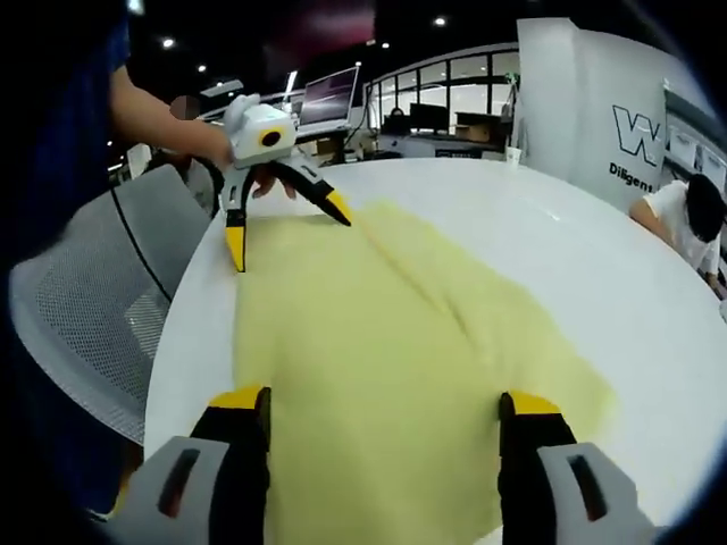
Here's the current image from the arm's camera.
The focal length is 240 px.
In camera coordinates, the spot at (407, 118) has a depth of 2416 millimeters.
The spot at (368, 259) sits 201 millimeters from the camera.
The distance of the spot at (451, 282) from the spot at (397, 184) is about 359 millimeters.
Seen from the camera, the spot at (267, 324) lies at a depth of 144 millimeters.
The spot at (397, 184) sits 466 millimeters from the camera.
